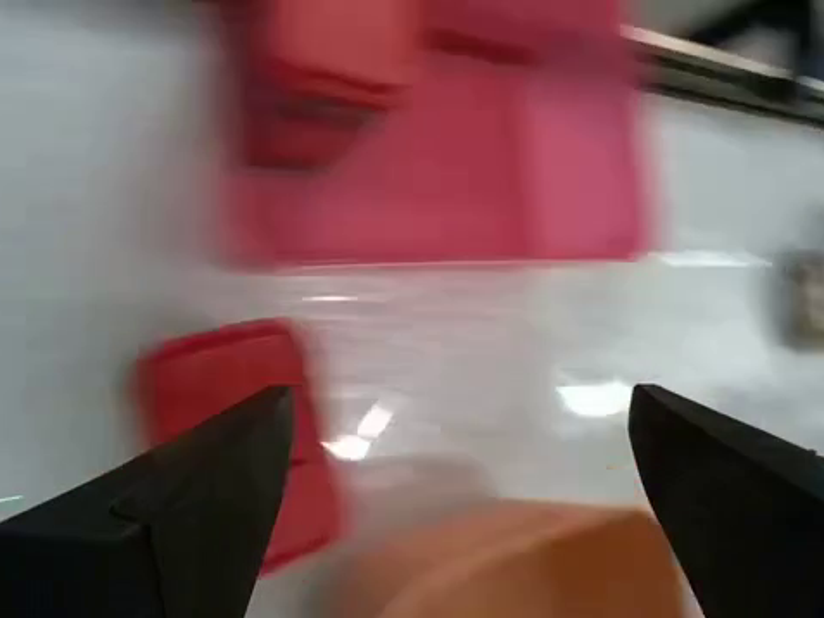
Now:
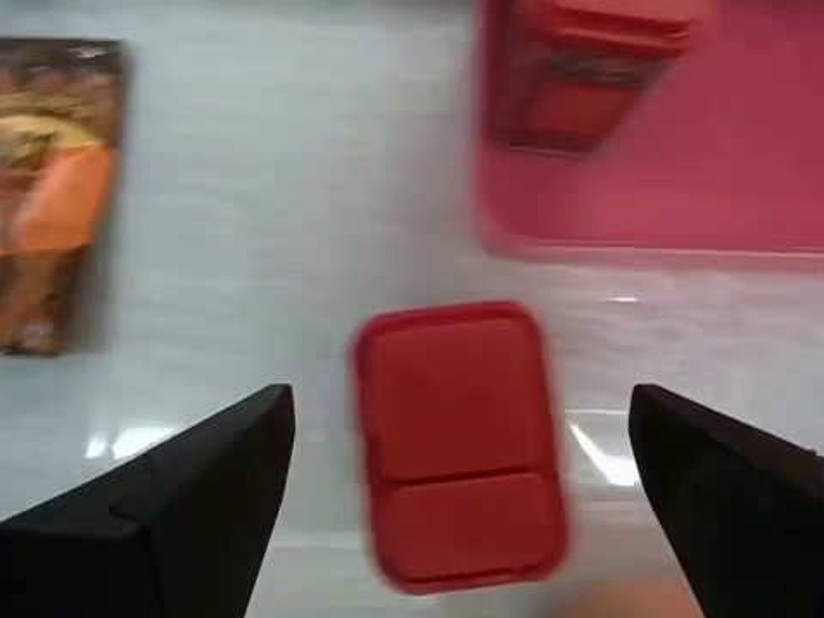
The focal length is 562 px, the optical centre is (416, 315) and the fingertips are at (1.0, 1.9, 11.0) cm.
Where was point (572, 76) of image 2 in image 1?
[308, 118]
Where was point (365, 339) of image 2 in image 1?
[153, 364]
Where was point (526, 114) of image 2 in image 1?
[271, 145]
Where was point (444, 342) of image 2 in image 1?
[233, 358]
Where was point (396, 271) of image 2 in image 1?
[148, 287]
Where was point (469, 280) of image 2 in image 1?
[223, 290]
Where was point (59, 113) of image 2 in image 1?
out of view
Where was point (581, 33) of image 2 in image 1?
[314, 88]
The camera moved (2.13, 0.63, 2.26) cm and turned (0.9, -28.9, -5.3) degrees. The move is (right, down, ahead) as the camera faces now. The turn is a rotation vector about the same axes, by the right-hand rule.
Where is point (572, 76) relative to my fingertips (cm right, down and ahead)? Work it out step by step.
Same point in image 1: (308, 118)
Lens distortion: small
With the camera's turn undone = (308, 118) rotated by (-0.9, 28.9, 5.3) degrees = (618, 124)
Parallax in y = 124 - 76 = 48 px
Pixels from centre = 124 - 315 = -191 px
Depth = (focal length × move down - pixels from centre × move ahead) / parallax = (562 × 0.63 - (-191) × 2.26) / 48 = (354.06 - (-431.66)) / 48 = 785.72 / 48 = 16.4 cm
Right of the camera = (x - centre x) × depth / focal length = (572 - 416) × 16.4 / 562 = 4.6 cm
Down from the camera = (y - centre y) × depth / focal length = (76 - 315) × 16.4 / 562 = -7.0 cm
Offset = (right, down, depth) - fingertips = (4.6, -7.0, 16.4) - (1.0, 1.9, 11.0) = (3.6, -8.9, 5.4) cm
Between the fingers? no
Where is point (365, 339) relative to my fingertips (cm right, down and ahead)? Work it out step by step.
Same point in image 1: (153, 364)
Lens distortion: small
With the camera's turn undone = (153, 364) rotated by (-0.9, 28.9, 5.3) degrees = (450, 358)
Parallax in x = 450 - 365 = 85 px
Pixels from centre = 450 - 416 = 34 px
Depth = (focal length × move right - pixels from centre × move ahead) / parallax = (562 × 2.13 - 34 × 2.26) / 85 = (1197.06 - 76.84) / 85 = 1120.22 / 85 = 13.2 cm
Right of the camera = (x - centre x) × depth / focal length = (365 - 416) × 13.2 / 562 = -1.2 cm
Down from the camera = (y - centre y) × depth / focal length = (339 - 315) × 13.2 / 562 = 0.6 cm
Offset = (right, down, depth) - fingertips = (-1.2, 0.6, 13.2) - (1.0, 1.9, 11.0) = (-2.2, -1.3, 2.2) cm
Between the fingers? no
